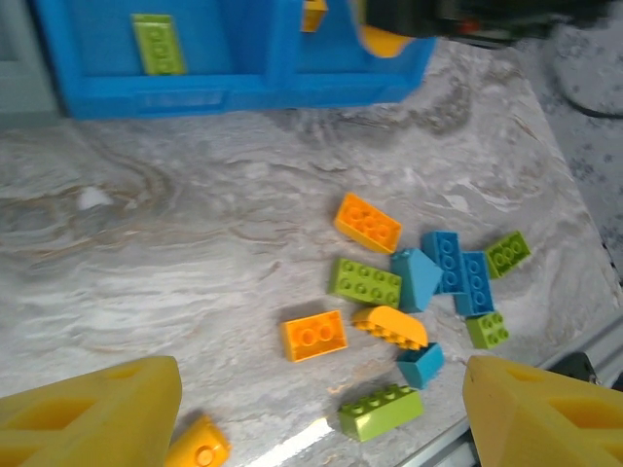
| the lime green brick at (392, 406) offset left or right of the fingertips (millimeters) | right by 59 |
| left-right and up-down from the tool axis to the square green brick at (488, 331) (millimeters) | right by 169; down by 182 |
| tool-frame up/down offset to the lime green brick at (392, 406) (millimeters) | down by 187 |
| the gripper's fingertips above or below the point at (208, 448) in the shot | above |
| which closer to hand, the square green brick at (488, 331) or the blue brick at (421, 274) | blue brick |
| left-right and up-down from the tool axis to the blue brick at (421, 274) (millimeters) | right by 92; down by 114 |
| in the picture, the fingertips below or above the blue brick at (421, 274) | below |
